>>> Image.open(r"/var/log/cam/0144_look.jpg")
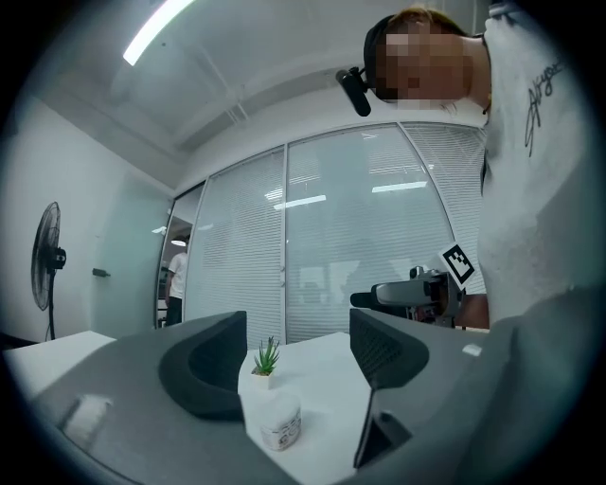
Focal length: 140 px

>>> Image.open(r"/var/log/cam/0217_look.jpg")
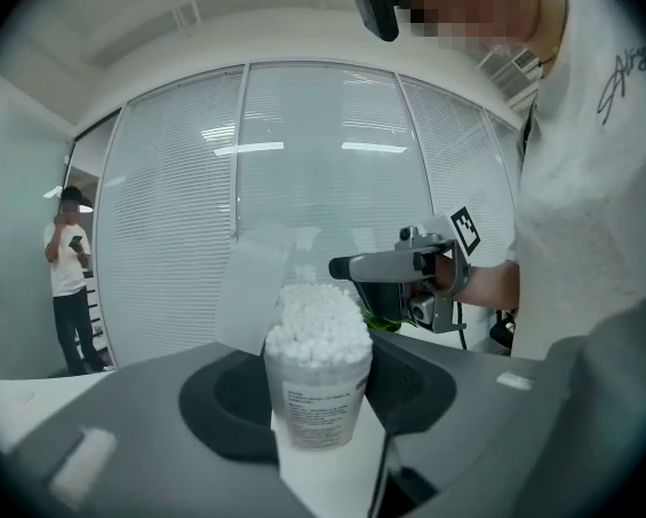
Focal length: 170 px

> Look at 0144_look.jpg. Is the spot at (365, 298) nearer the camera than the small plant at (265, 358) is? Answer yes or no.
yes
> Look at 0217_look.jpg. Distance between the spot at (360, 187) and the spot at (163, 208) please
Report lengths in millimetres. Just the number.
1057
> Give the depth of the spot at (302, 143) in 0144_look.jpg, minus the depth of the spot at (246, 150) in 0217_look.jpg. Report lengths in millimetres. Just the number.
449
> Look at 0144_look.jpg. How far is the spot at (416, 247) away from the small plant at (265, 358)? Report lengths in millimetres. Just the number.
888
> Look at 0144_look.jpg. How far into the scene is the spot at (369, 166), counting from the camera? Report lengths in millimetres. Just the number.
926
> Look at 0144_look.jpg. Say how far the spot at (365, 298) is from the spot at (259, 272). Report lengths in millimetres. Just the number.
832
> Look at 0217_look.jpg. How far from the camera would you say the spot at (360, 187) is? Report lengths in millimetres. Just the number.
839
